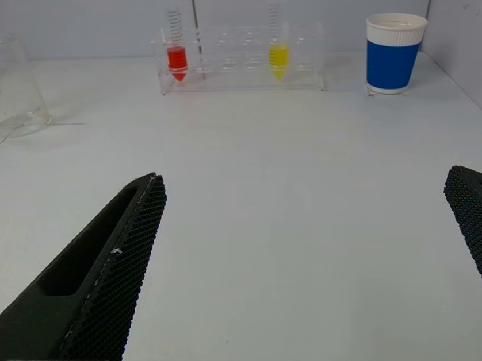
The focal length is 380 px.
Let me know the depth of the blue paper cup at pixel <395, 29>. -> ~46.0 centimeters.
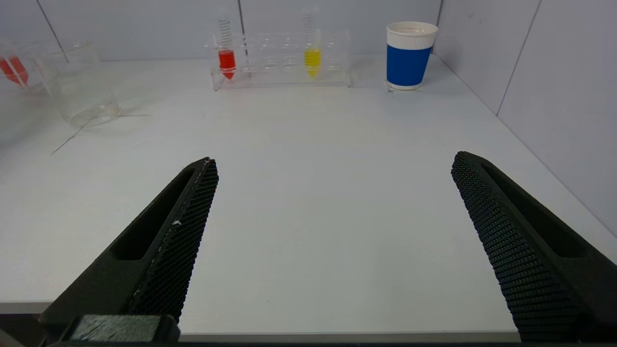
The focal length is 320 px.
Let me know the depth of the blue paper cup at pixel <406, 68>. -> ~49.1 centimeters.
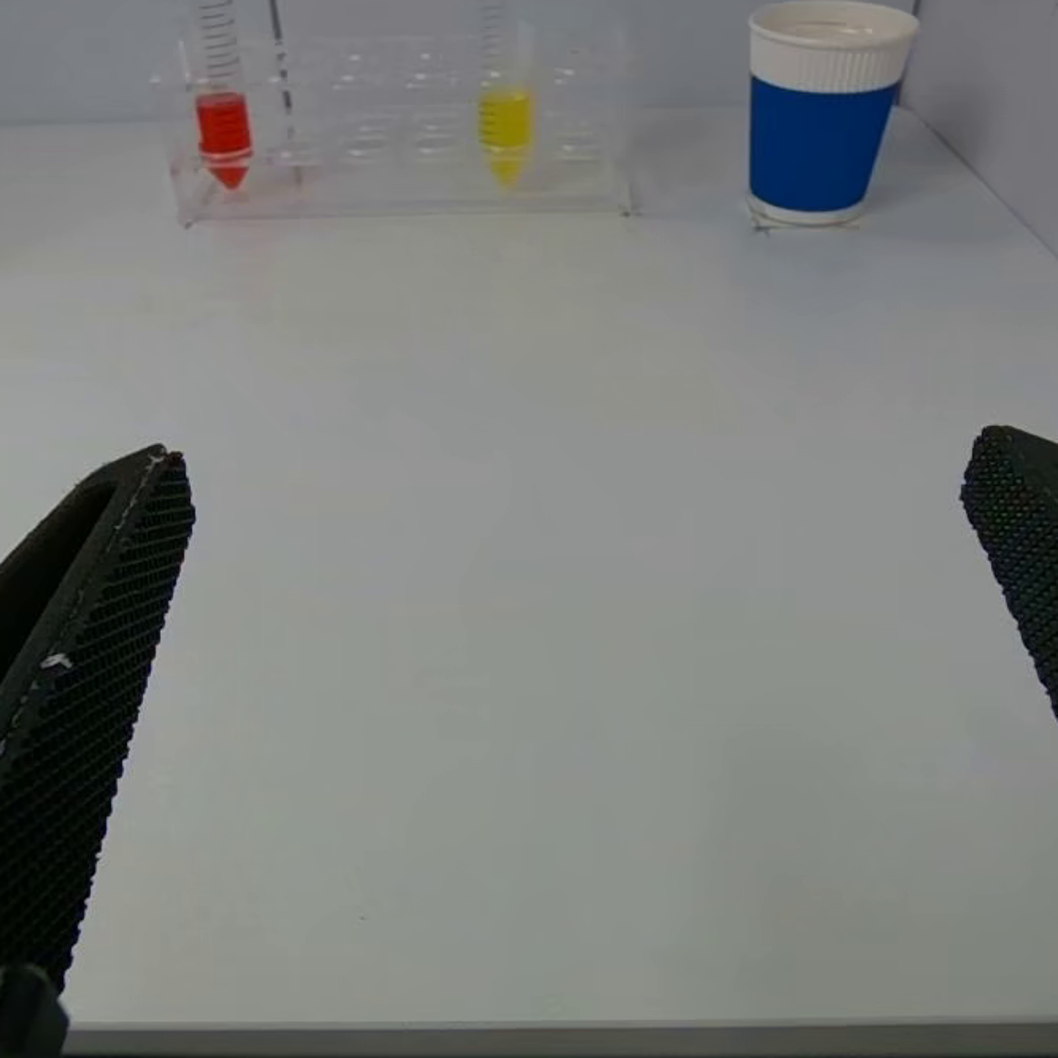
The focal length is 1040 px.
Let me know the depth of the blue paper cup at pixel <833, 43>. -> ~45.7 centimeters.
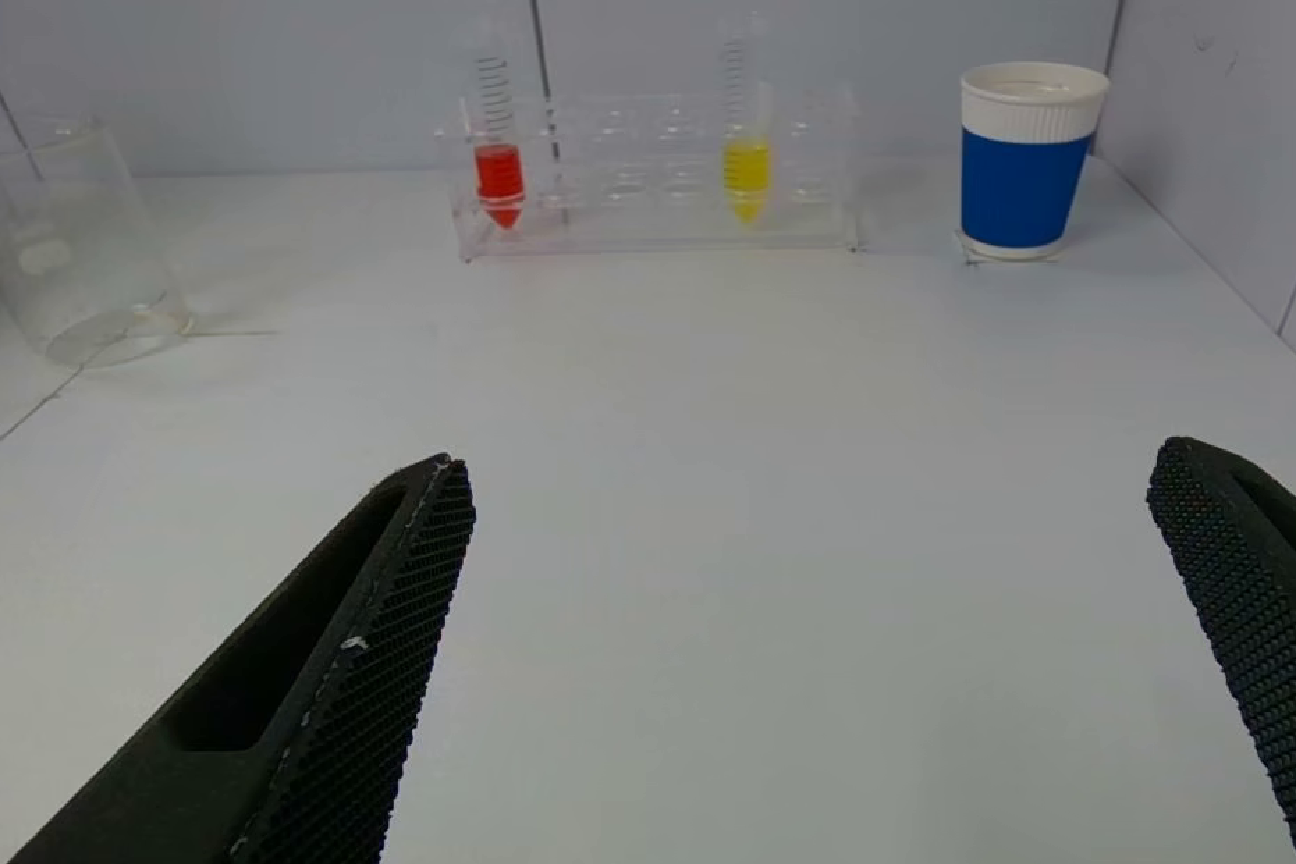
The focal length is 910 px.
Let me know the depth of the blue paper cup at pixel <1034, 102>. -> ~45.6 centimeters.
